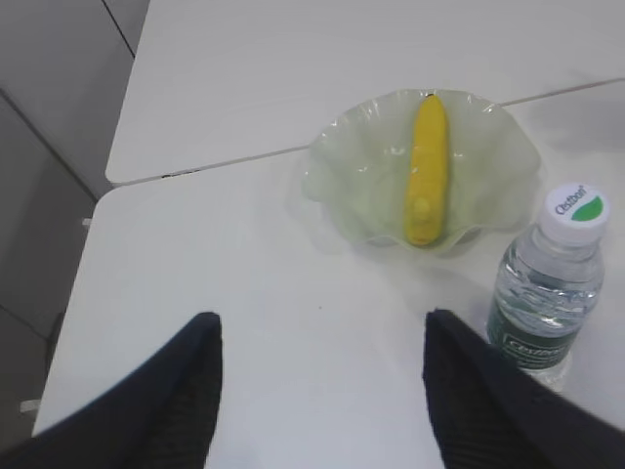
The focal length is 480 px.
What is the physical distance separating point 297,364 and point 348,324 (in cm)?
5.6

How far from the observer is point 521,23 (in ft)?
2.137

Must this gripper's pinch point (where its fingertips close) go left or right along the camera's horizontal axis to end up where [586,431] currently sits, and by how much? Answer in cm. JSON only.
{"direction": "right", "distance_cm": 3.7}

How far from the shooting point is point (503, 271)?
0.299 m

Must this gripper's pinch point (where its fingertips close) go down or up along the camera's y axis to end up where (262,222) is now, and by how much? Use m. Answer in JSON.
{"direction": "up", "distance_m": 0.032}

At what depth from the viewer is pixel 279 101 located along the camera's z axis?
0.650 meters

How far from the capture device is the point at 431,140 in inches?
18.95

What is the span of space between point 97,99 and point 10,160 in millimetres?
254

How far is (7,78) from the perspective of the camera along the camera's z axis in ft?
3.642

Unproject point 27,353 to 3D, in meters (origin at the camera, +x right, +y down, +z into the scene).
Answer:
(-0.723, 0.340, 1.229)

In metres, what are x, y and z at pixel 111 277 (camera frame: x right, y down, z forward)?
(-0.212, 0.061, 0.511)

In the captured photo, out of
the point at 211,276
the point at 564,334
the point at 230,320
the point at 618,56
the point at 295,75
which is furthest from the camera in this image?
the point at 295,75

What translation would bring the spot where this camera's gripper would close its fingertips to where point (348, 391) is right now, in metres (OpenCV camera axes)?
(0.026, 0.102, 0.266)

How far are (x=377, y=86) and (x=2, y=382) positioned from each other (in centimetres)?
111.1

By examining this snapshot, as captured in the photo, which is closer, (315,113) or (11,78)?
(315,113)

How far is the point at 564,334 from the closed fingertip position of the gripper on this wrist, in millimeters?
243

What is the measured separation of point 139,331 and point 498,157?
385 mm

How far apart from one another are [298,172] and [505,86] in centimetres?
27.0

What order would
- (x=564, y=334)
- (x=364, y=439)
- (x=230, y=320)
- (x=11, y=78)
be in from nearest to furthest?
(x=564, y=334) < (x=364, y=439) < (x=230, y=320) < (x=11, y=78)

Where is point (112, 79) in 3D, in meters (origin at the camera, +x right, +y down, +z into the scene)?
(-0.476, -0.333, 1.153)

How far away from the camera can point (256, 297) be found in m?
0.460

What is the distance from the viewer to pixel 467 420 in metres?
0.091

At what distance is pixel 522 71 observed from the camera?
0.591 metres

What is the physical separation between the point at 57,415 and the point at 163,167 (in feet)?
0.996

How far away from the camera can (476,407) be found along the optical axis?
0.283 ft

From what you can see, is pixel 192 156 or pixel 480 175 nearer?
pixel 480 175
